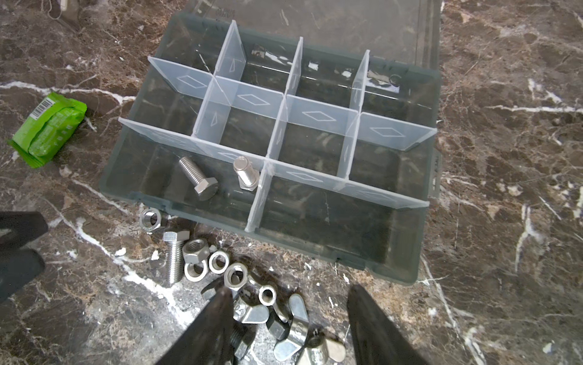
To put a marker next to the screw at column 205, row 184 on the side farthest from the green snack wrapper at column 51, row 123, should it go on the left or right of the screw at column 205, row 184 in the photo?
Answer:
Right.
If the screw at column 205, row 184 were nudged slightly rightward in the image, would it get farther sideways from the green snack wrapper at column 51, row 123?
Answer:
Yes.
